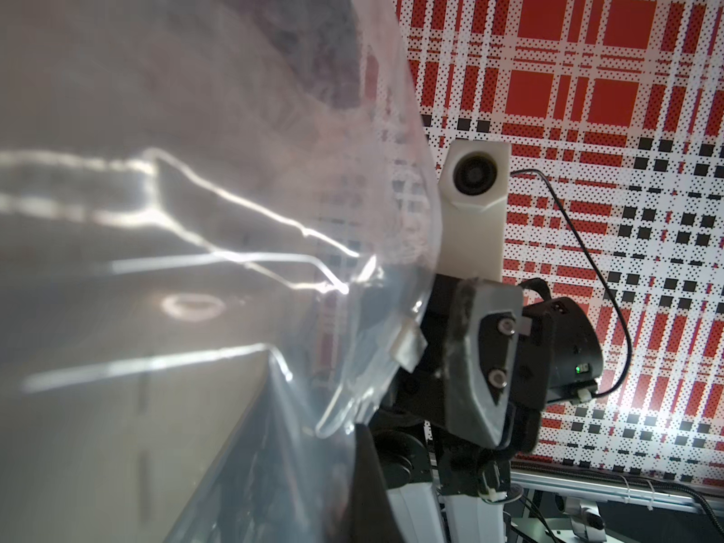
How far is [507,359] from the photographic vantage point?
0.128 m

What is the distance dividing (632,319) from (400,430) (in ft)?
1.976

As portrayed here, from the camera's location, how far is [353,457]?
0.080 metres

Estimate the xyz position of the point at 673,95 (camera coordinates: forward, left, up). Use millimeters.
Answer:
(545, -526, 280)

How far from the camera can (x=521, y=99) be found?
0.538 meters

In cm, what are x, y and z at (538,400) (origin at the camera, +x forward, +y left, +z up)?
(14.3, -7.9, -5.4)

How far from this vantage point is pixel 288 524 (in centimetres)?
9.5

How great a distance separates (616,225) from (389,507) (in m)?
0.697

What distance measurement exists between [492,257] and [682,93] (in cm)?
65.6

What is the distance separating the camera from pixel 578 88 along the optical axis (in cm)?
53.8

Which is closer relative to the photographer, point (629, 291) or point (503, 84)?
point (503, 84)

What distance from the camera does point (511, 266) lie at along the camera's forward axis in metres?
0.585

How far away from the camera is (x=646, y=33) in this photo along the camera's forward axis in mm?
528

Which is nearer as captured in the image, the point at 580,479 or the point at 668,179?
the point at 668,179

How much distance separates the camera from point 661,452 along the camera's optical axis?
0.661 m

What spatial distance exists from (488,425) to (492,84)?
57.5 centimetres

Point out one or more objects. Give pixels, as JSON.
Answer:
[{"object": "small white slider clip", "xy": [408, 345]}]
